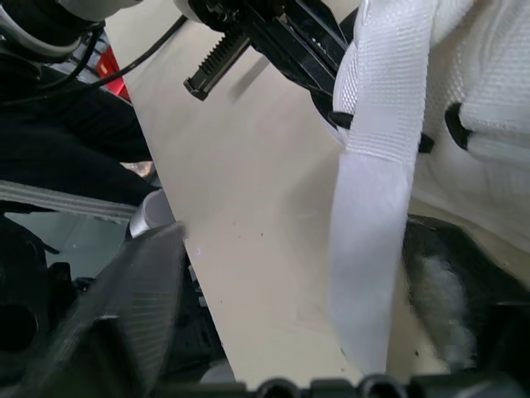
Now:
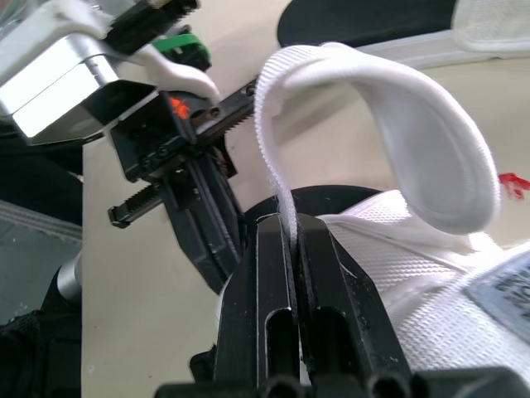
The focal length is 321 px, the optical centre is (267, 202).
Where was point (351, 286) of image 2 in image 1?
on the gripper
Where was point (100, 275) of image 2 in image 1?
[182, 159]
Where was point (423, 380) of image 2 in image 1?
on the gripper
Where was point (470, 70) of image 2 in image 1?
out of view
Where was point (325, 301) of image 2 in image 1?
on the gripper
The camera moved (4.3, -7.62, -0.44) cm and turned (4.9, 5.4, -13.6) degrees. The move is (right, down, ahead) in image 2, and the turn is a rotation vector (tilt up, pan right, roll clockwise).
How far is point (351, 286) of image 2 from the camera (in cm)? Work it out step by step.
Match in image 1: it moves with the camera, so can't triangulate
Depth by eye ≈ 6.5 cm
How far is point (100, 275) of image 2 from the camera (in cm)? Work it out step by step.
Match in image 1: (182, 159)
Lens distortion: small
Without the rotation = (182, 159) rotated by (-4.9, -5.4, 13.6) degrees = (160, 163)
Disparity in y = 163 − 275 = -112 px
Pixels from centre = 163 − 202 = -39 px
Depth = (focal length × move down − pixels from centre × move ahead) / disparity = (321 × (-7.62) − (-39) × (-0.44)) / (-112) = (-2446.02 − 17.16) / (-112) = -2463.18 / (-112) = 22.0 cm
